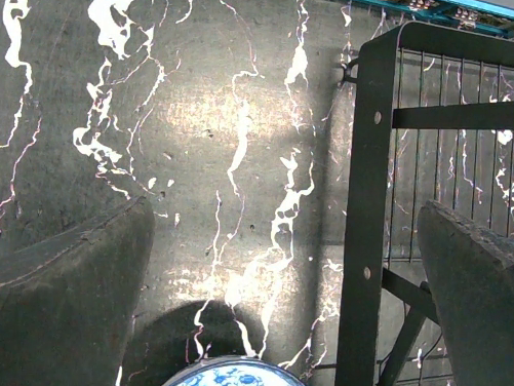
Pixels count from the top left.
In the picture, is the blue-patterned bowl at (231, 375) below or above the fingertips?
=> below
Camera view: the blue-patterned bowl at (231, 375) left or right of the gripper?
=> left
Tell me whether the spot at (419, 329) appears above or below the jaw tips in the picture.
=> below
